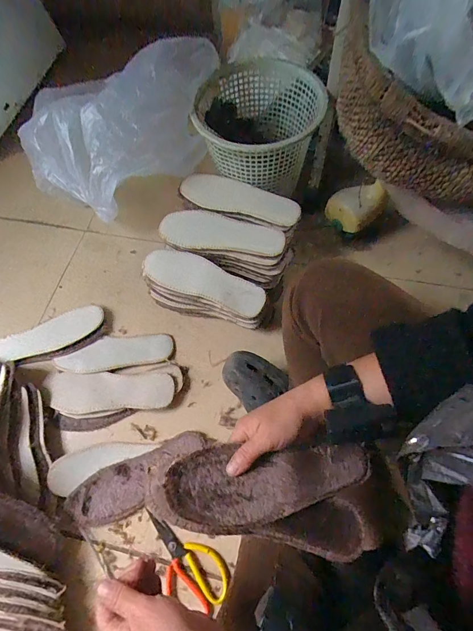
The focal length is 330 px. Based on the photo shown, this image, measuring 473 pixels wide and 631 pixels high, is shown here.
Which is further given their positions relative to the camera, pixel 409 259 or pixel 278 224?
pixel 409 259

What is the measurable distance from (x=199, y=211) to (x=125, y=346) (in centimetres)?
31.4

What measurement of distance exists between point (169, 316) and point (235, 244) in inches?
8.28

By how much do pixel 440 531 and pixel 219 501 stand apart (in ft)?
0.67

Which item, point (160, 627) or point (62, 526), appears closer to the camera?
point (160, 627)

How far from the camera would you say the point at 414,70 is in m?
0.38

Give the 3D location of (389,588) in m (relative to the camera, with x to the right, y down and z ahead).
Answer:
(0.101, 0.181, 0.221)

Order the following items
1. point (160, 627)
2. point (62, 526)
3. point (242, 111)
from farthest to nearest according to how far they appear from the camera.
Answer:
point (242, 111)
point (62, 526)
point (160, 627)

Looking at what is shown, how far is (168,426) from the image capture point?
626 millimetres

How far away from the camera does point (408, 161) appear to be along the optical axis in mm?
469

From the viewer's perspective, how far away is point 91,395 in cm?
63.9

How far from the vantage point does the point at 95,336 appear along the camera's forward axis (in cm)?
69.6

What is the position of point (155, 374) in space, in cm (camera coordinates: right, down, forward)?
(-15.8, 11.5, 64.9)

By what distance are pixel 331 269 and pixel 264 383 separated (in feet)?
0.70

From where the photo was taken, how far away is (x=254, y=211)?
640 millimetres

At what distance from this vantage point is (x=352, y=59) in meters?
0.39

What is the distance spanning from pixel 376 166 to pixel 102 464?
0.68 metres

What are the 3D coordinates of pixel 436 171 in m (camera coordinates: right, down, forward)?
(0.279, -0.200, 0.464)

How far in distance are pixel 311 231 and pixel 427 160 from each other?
362mm

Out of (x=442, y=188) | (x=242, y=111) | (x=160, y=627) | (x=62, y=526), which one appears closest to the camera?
(x=160, y=627)

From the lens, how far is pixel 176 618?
29.2cm

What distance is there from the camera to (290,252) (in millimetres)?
754

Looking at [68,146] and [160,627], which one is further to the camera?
[68,146]
